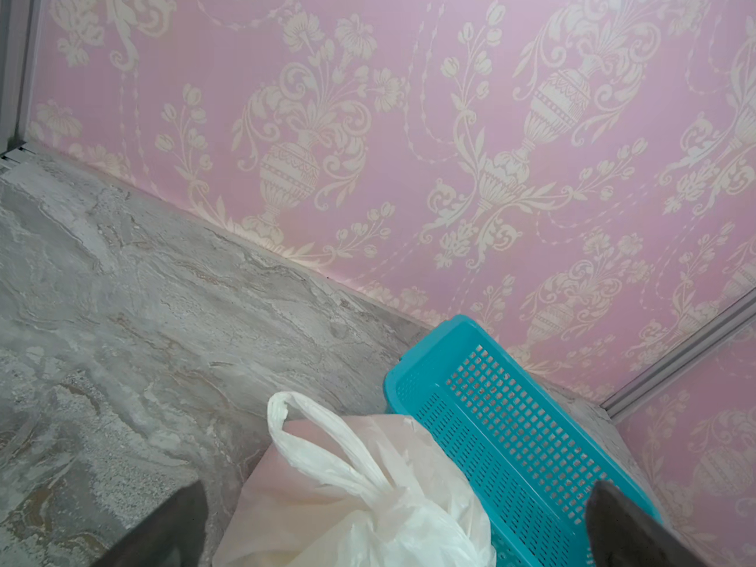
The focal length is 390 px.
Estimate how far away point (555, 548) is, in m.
0.506
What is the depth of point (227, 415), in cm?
37.8
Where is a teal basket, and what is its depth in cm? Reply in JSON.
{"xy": [530, 462], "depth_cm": 56.3}
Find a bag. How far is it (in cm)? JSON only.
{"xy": [356, 546], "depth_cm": 22.3}
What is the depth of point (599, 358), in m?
0.859
